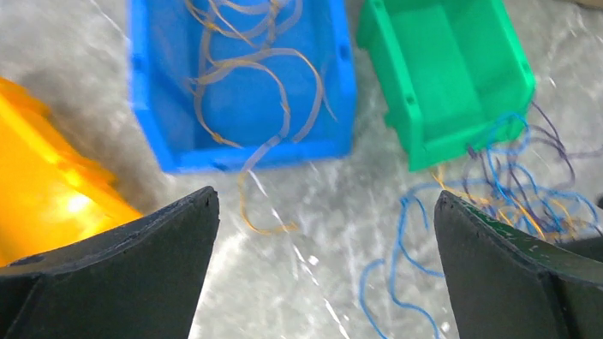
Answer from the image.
how much left or right till im lined up with the blue bin located at (242, 110)
Give it in millimeters. Roughly is fine.
Answer: 92 left
What's the distance between the gripper's fingertips and the orange bin located at (50, 202) in millimeters? Roughly is fine.
Answer: 304
Project the fingertip-to-blue bin located at (242, 110) vector onto the approach axis: how long is it in millimeters? Roughly is fine.
Answer: 178
